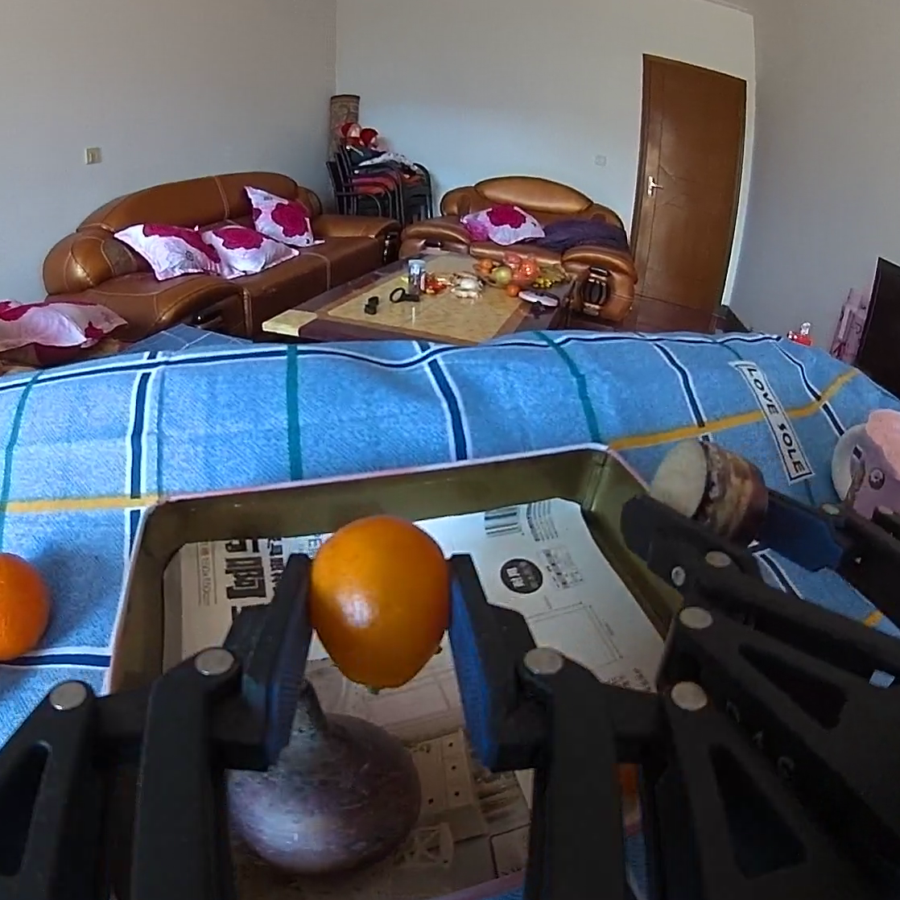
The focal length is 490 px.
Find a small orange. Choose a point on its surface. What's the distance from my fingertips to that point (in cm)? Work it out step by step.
Where the fingertips would meet: at (377, 572), depth ≈ 13.1 cm
Small orange: at (381, 585), depth ≈ 10.2 cm
Ahead = object depth − fingertip depth = 10.2 − 13.1 = -2.9 cm
Right of the fingertips ≈ 0.1 cm
Down from the fingertips ≈ -0.5 cm
Total distance = √(ahead² + right² + down²) = √((-2.9)² + 0.1² + (-0.5)²) = 2.9 cm
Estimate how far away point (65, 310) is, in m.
1.138
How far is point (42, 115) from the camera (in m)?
1.546
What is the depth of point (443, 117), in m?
3.439
